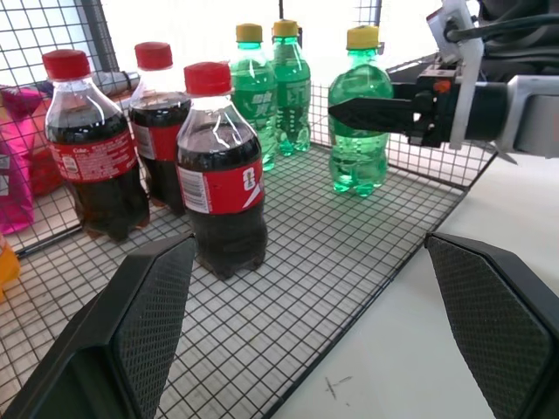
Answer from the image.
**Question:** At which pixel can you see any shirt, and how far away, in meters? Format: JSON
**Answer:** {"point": null, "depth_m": null}

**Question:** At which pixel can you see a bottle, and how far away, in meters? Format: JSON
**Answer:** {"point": [356, 154], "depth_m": 0.339}

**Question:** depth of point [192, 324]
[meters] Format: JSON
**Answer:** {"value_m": 0.242}

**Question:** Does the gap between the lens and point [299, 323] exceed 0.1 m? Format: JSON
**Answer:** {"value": true}

